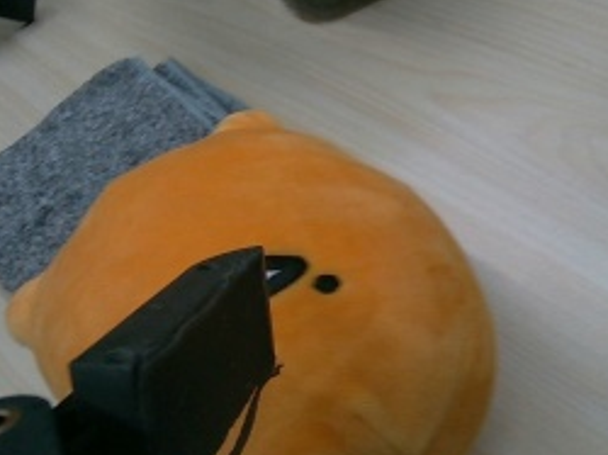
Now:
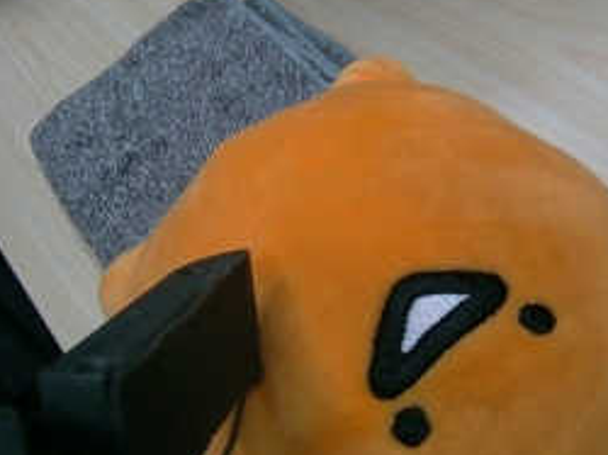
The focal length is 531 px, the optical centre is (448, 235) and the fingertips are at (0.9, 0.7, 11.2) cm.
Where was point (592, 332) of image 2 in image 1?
[366, 290]
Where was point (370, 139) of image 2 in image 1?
[217, 171]
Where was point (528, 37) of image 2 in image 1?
[401, 86]
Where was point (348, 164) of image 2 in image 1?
[202, 189]
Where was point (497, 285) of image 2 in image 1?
[299, 263]
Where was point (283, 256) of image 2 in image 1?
[143, 261]
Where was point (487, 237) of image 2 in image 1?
[296, 232]
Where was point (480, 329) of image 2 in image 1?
[281, 292]
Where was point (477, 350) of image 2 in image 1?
[277, 305]
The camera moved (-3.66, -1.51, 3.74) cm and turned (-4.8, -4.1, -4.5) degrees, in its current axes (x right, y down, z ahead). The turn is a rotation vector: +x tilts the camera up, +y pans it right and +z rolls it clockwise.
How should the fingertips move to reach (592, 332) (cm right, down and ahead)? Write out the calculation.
Match in image 1: (366, 290)
Lens distortion: small
With the camera's turn undone = (366, 290) rotated by (4.8, 4.1, 4.5) degrees = (403, 240)
Disparity in x = 403 - 592 = -189 px
Pixels from centre = 403 - 448 = -45 px
Depth = (focal length * move right - pixels from centre * move ahead) / disparity = (531 * (-3.66) - (-45) * 3.74) / (-189) = (-1943.46 - (-168.3)) / (-189) = -1775.16 / (-189) = 9.4 cm
Right of the camera = (x - centre x) * depth / focal length = (592 - 448) * 9.4 / 531 = 2.5 cm
Down from the camera = (y - centre y) * depth / focal length = (332 - 235) * 9.4 / 531 = 1.7 cm
Offset = (right, down, depth) - fingertips = (2.5, 1.7, 9.4) - (0.9, 0.7, 11.2) = (1.6, 1.0, -1.8) cm
Is that point where the fingertips would close? yes
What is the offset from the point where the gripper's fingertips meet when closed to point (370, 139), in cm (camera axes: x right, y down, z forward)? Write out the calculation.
Match in image 1: (217, 171)
Lens distortion: small
With the camera's turn undone = (217, 171) rotated by (4.8, 4.1, 4.5) degrees = (265, 111)
Disparity in x = 265 - 370 = -105 px
Pixels from centre = 265 - 448 = -183 px
Depth = (focal length * move right - pixels from centre * move ahead) / disparity = (531 * (-3.66) - (-183) * 3.74) / (-105) = (-1943.46 - (-684.42)) / (-105) = -1259.04 / (-105) = 12.0 cm
Right of the camera = (x - centre x) * depth / focal length = (370 - 448) * 12.0 / 531 = -1.8 cm
Down from the camera = (y - centre y) * depth / focal length = (139 - 235) * 12.0 / 531 = -2.2 cm
Offset = (right, down, depth) - fingertips = (-1.8, -2.2, 12.0) - (0.9, 0.7, 11.2) = (-2.7, -2.9, 0.8) cm
Is that point where the fingertips would close? no
